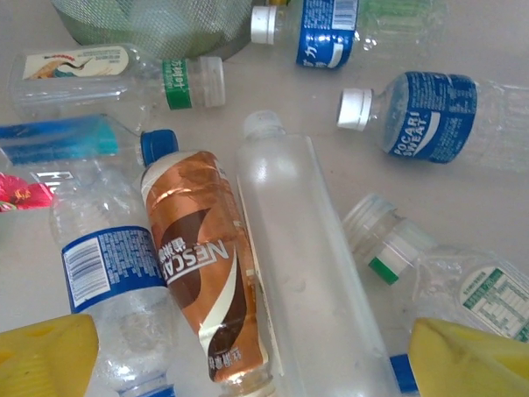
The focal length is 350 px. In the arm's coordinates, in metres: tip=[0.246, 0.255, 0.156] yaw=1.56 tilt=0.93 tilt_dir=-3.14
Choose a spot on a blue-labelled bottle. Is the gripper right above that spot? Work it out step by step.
Blue-labelled bottle: at (433, 117)
Where the gripper would land: (256, 357)
Offset right in the image ≈ 0.120 m
Offset up in the image ≈ 0.149 m
Image right, in the arm's axes = (cos(yaw), sin(yaw)) = (cos(1.56), sin(1.56)) = (0.011, 1.000)
Image up, in the arm's axes = (-sin(yaw), cos(yaw)) = (-1.000, 0.011)
Move = offset right × image right + offset up × image up = 0.120 × (0.011, 1.000) + 0.149 × (-1.000, 0.011) = (-0.148, 0.122) m
Target = tip + move = (0.246, 0.255) + (-0.148, 0.122) = (0.098, 0.377) m
Distance to move = √((-0.148)² + 0.122²) = 0.192 m
Lined up (within 0.02 m)? 0.192 ≥ 0.02, so no
